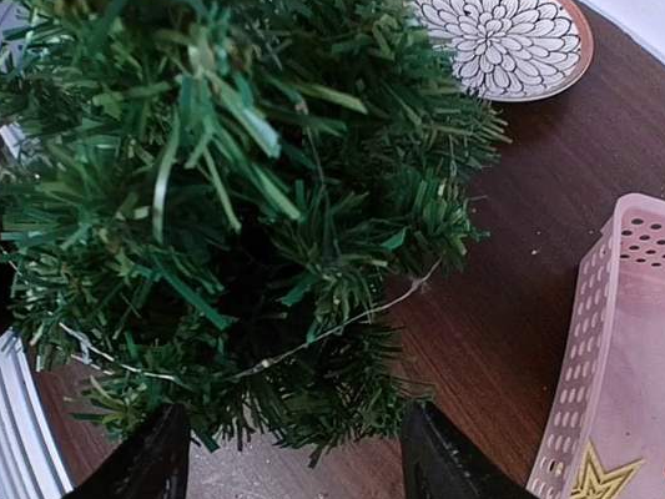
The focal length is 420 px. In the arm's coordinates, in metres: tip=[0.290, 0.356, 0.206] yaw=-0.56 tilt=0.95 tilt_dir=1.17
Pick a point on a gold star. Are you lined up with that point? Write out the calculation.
Gold star: pixel (597, 485)
Where the gripper would land, going straight down: (316, 426)
Error right in the picture ≈ 0.162 m
Error up in the picture ≈ -0.073 m
Picture right, in the arm's axes = (cos(yaw), sin(yaw)) = (cos(-0.56), sin(-0.56)) = (0.847, -0.531)
Picture up, in the arm's axes = (-sin(yaw), cos(yaw)) = (0.531, 0.847)
Move = error right × picture right + error up × picture up = 0.162 × (0.847, -0.531) + (-0.073) × (0.531, 0.847) = (0.098, -0.148) m
Goal = tip + move = (0.290, 0.356) + (0.098, -0.148) = (0.388, 0.208) m
Length of the move = √(0.098² + (-0.148)²) = 0.178 m
Lined up (within 0.02 m)? 0.178 ≥ 0.02, so no
